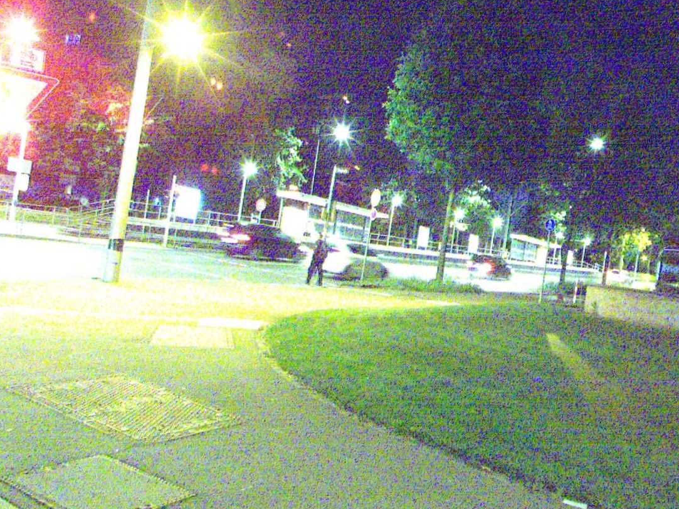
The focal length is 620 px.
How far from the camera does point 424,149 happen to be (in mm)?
25087

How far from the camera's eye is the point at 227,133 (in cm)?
5584

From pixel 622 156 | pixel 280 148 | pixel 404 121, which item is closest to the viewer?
pixel 404 121

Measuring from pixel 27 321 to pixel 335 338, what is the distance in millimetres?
3818

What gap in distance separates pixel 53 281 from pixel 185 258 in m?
12.0

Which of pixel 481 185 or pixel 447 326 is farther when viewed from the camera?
pixel 481 185

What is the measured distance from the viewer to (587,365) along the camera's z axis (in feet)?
19.4

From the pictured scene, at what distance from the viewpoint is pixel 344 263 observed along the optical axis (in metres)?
24.8

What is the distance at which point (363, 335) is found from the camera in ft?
26.6

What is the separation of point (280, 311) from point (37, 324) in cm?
426

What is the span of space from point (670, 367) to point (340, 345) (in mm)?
3690

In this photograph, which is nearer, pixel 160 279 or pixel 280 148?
pixel 160 279

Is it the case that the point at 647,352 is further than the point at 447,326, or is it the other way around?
the point at 447,326

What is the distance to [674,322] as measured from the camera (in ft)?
23.8

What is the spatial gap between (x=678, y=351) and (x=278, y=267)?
22.3 meters

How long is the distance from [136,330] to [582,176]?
30050mm

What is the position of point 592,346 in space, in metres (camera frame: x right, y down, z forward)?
(2.73, 0.97, 6.40)

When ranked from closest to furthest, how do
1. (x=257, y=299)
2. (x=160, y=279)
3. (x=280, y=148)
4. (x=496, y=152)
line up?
(x=257, y=299) < (x=160, y=279) < (x=496, y=152) < (x=280, y=148)

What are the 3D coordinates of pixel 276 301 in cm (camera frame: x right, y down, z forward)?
(-128, 94, 1334)

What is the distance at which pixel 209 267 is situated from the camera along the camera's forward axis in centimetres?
2270

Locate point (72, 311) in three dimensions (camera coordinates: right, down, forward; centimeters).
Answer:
(-384, 81, 971)

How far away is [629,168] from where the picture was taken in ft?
114

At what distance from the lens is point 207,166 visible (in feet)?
218
